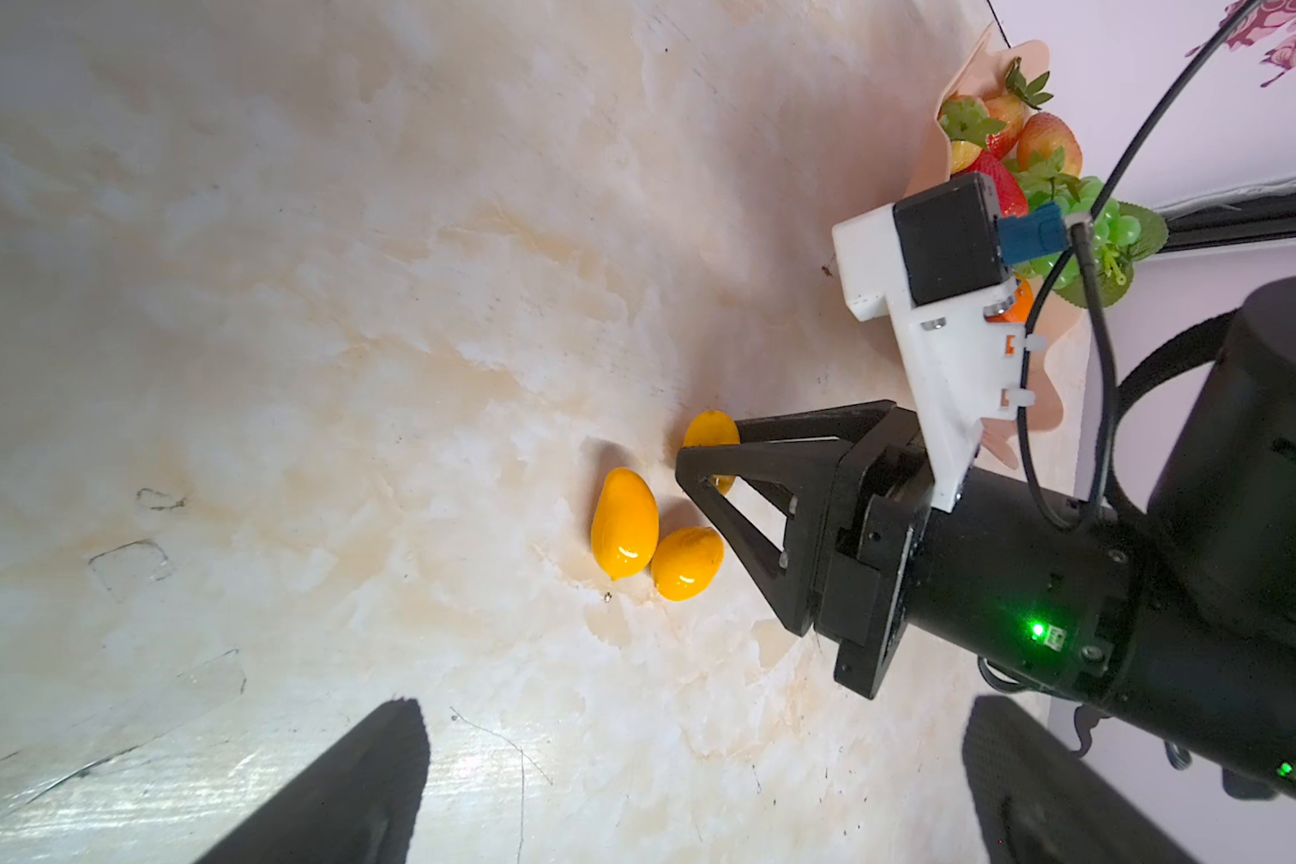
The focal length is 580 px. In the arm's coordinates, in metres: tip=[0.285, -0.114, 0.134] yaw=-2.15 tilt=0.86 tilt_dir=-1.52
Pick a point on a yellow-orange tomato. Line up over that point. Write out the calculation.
Yellow-orange tomato: at (627, 511)
Going straight down, the gripper lands at: (426, 580)
Gap right in the picture ≈ 0.065 m
Gap up in the picture ≈ 0.015 m
Picture right, in the arm's axes = (cos(yaw), sin(yaw)) = (cos(-2.15), sin(-2.15)) = (-0.547, -0.837)
Picture up, in the arm's axes = (-sin(yaw), cos(yaw)) = (0.837, -0.547)
Move = gap right × picture right + gap up × picture up = 0.065 × (-0.547, -0.837) + 0.015 × (0.837, -0.547) = (-0.023, -0.063) m
Target = tip + move = (0.285, -0.114) + (-0.023, -0.063) = (0.262, -0.177) m
Length of the move = √((-0.023)² + (-0.063)²) = 0.067 m
Lined up to begin with (within 0.02 m)? 0.067 ≥ 0.02, so no
